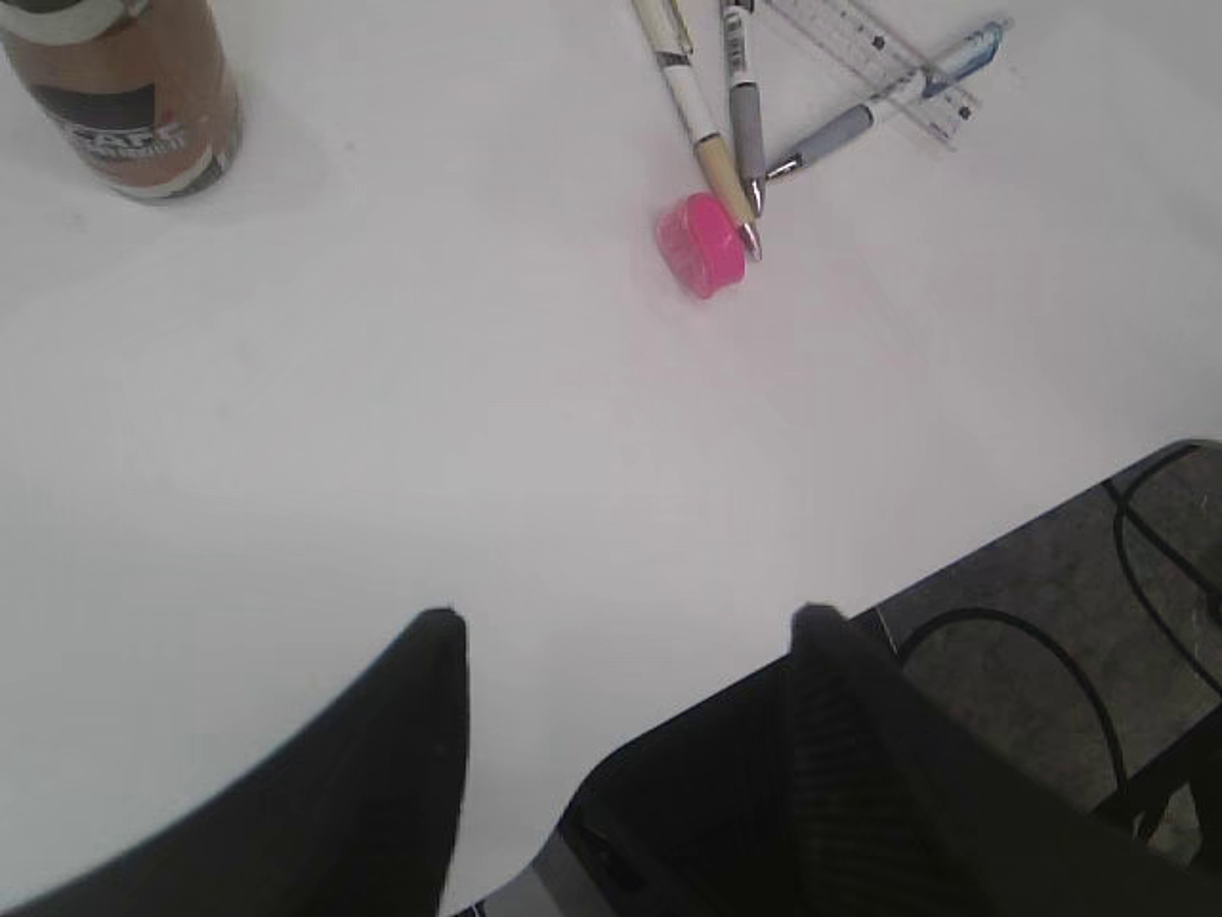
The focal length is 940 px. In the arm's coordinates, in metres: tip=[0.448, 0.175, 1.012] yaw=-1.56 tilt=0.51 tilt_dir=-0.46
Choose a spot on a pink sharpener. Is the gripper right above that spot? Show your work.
Pink sharpener: pixel (697, 237)
Spot straight below the gripper: (462, 556)
Offset right in the picture ≈ 0.084 m
Offset up in the picture ≈ 0.123 m
Picture right, in the arm's axes = (cos(yaw), sin(yaw)) = (cos(-1.56), sin(-1.56)) = (0.011, -1.000)
Picture up, in the arm's axes = (-sin(yaw), cos(yaw)) = (1.000, 0.011)
Move = offset right · picture right + offset up · picture up = 0.084 · (0.011, -1.000) + 0.123 · (1.000, 0.011) = (0.124, -0.083) m
Target = tip + move = (0.448, 0.175) + (0.124, -0.083) = (0.572, 0.092) m
Length of the move = √(0.124² + (-0.083)²) = 0.149 m
Lined up (within 0.02 m)? 0.149 ≥ 0.02, so no
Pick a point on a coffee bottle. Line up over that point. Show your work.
Coffee bottle: pixel (128, 75)
Spot straight below the gripper: (462, 556)
Offset right in the picture ≈ -0.101 m
Offset up in the picture ≈ 0.137 m
Picture right, in the arm's axes = (cos(yaw), sin(yaw)) = (cos(-1.56), sin(-1.56)) = (0.011, -1.000)
Picture up, in the arm's axes = (-sin(yaw), cos(yaw)) = (1.000, 0.011)
Move = offset right · picture right + offset up · picture up = -0.101 · (0.011, -1.000) + 0.137 · (1.000, 0.011) = (0.136, 0.103) m
Target = tip + move = (0.448, 0.175) + (0.136, 0.103) = (0.584, 0.278) m
Length of the move = √(0.136² + 0.103²) = 0.171 m
Lined up before moving (within 0.02 m)? 0.171 ≥ 0.02, so no
